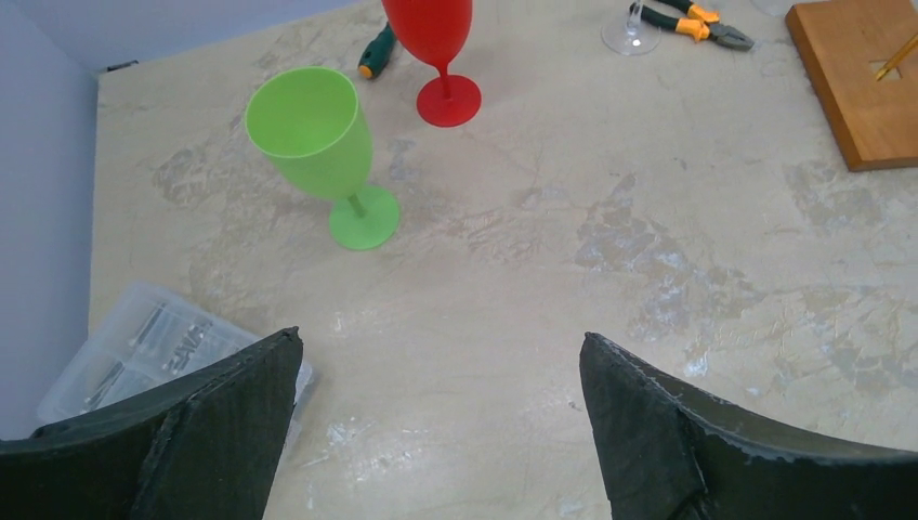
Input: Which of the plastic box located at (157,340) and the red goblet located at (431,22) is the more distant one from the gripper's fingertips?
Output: plastic box
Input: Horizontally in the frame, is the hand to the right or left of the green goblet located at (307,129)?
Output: right
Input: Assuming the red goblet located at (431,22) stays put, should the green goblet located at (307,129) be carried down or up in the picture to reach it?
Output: up
